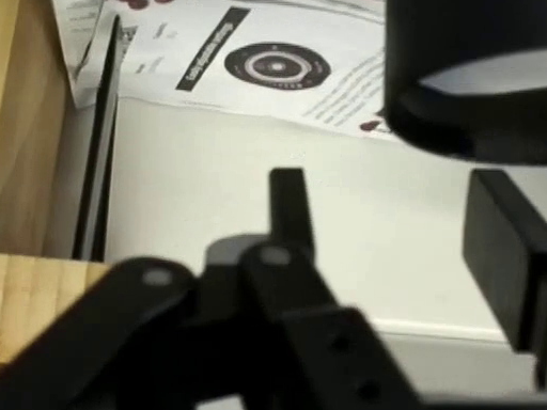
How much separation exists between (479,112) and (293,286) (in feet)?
0.266

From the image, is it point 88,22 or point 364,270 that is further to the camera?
point 364,270

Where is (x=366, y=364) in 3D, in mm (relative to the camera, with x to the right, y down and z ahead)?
(11, 19, 95)

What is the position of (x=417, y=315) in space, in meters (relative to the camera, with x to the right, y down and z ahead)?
(0.068, 0.052, 0.378)

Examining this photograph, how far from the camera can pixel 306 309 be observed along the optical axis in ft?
0.350

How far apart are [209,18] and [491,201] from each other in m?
0.155

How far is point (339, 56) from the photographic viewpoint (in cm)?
30.5

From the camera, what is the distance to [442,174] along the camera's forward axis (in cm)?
39.3

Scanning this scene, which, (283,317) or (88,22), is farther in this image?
(88,22)

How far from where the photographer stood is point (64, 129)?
35.8 centimetres

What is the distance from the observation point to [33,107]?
0.928 ft

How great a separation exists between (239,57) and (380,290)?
0.136 meters

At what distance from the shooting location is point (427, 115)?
0.175 meters

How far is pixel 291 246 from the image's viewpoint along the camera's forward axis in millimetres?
130

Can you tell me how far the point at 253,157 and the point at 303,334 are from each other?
0.284 m

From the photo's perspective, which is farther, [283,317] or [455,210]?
[455,210]

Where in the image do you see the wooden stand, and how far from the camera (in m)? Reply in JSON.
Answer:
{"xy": [15, 47], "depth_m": 0.243}

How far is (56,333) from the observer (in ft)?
0.343
